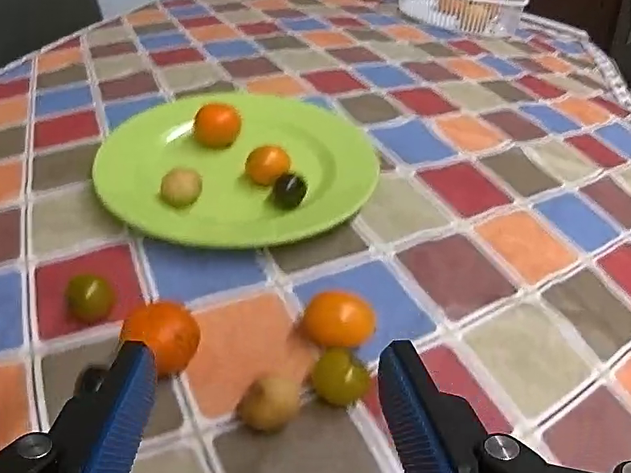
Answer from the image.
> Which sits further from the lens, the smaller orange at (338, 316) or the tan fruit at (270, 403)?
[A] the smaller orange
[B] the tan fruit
A
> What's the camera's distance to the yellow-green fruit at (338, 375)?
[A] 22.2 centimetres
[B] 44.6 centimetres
A
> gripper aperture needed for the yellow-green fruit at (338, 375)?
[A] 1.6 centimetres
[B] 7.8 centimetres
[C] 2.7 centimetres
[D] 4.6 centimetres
C
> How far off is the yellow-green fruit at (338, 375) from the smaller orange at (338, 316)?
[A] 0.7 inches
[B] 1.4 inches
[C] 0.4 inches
B
